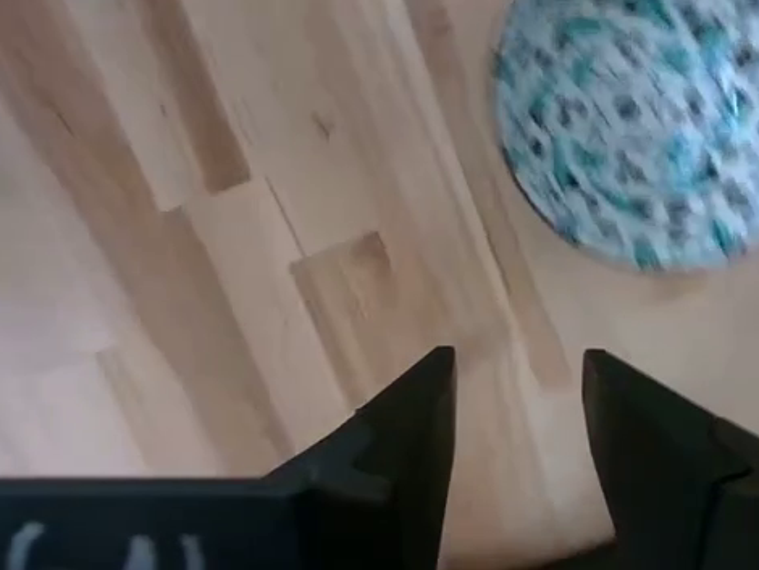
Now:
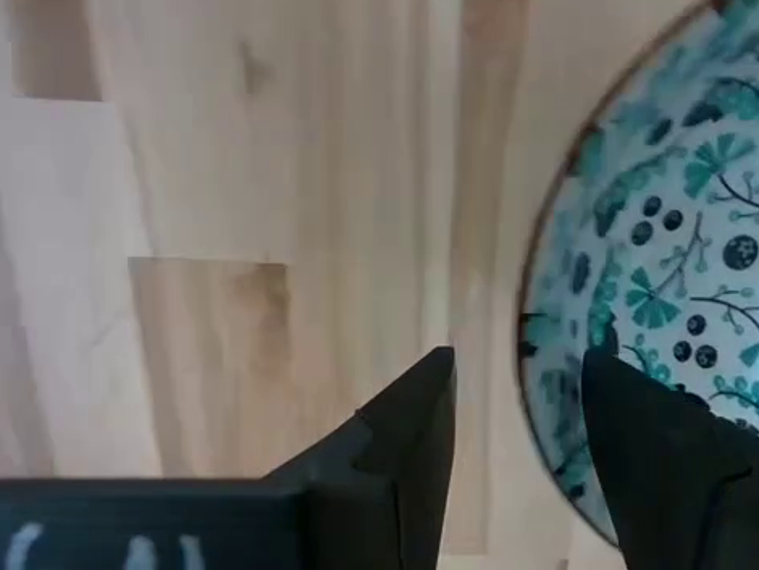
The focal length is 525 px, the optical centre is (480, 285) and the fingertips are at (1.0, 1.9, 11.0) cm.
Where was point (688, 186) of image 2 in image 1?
[575, 81]
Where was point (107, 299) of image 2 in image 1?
[284, 294]
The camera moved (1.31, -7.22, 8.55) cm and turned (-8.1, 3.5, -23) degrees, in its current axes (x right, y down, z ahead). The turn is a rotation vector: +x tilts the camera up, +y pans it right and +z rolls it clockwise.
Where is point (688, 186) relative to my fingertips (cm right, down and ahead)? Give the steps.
Match in image 1: (575, 81)
Lens distortion: small
Corrected for the turn = (575, 81) rotated by (8.1, -3.5, 23) degrees = (638, 47)
Disparity in y = 47 − 186 = -139 px
Pixels from centre = 47 − 285 = -238 px
Depth = (focal length × move down − pixels from centre × move ahead) ÷ disparity = (525 × (-7.22) − (-238) × 8.55) ÷ (-139) = (-3790.5 − (-2034.9)) ÷ (-139) = -1755.6 ÷ (-139) = 12.6 cm
Right of the camera = (x − centre x) × depth ÷ focal length = (688 − 480) × 12.6 ÷ 525 = 5.0 cm
Down from the camera = (y − centre y) × depth ÷ focal length = (186 − 285) × 12.6 ÷ 525 = -2.4 cm
Offset = (right, down, depth) − fingertips = (5.0, -2.4, 12.6) − (1.0, 1.9, 11.0) = (4.0, -4.3, 1.6) cm
Between the fingers? no
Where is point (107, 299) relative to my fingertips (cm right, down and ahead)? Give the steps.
Match in image 1: (284, 294)
Lens distortion: small
Corrected for the turn = (284, 294) rotated by (8.1, -3.5, 23) degrees = (271, 133)
Disparity in y = 133 − 299 = -166 px
Pixels from centre = 133 − 285 = -152 px
Depth = (focal length × move down − pixels from centre × move ahead) ÷ disparity = (525 × (-7.22) − (-152) × 8.55) ÷ (-166) = (-3790.5 − (-1299.6)) ÷ (-166) = -2490.9 ÷ (-166) = 15.0 cm
Right of the camera = (x − centre x) × depth ÷ focal length = (107 − 480) × 15.0 ÷ 525 = -10.7 cm
Down from the camera = (y − centre y) × depth ÷ focal length = (299 − 285) × 15.0 ÷ 525 = 0.4 cm
Offset = (right, down, depth) − fingertips = (-10.7, 0.4, 15.0) − (1.0, 1.9, 11.0) = (-11.7, -1.5, 4.0) cm
Between the fingers? no
